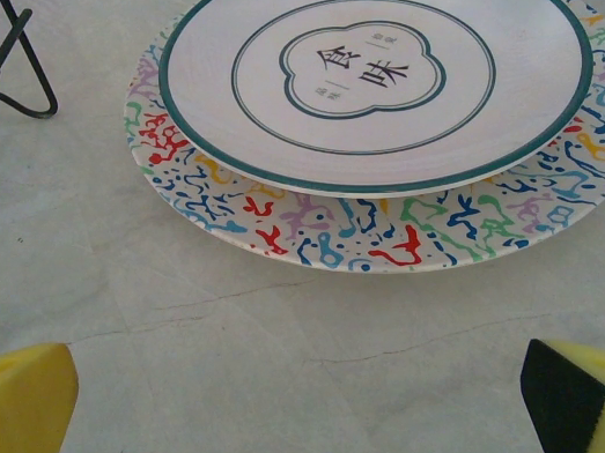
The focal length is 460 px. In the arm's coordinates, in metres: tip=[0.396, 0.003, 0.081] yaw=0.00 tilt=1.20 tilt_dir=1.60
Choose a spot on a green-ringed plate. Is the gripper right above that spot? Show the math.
Green-ringed plate: at (376, 66)
Where the gripper would land: (316, 449)
Gap right in the image ≈ 0.038 m
Gap up in the image ≈ 0.171 m
Image right, in the arm's axes = (cos(yaw), sin(yaw)) = (cos(0.00), sin(0.00)) = (1.000, 0.000)
Image up, in the arm's axes = (-sin(yaw), cos(yaw)) = (0.000, 1.000)
Move = gap right · image right + gap up · image up = 0.038 · (1.000, 0.000) + 0.171 · (0.000, 1.000) = (0.038, 0.171) m
Target = tip + move = (0.396, 0.003) + (0.038, 0.171) = (0.434, 0.174) m
Length of the move = √(0.038² + 0.171²) = 0.175 m
Lined up (within 0.02 m)? 0.175 ≥ 0.02, so no
